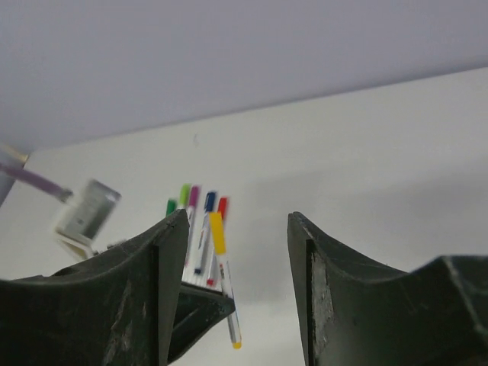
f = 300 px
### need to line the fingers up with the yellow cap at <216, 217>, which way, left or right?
left

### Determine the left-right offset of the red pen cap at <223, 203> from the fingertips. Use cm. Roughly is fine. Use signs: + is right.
-4

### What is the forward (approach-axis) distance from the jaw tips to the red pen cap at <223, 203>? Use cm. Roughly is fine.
20

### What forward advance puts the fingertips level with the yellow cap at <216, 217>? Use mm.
76

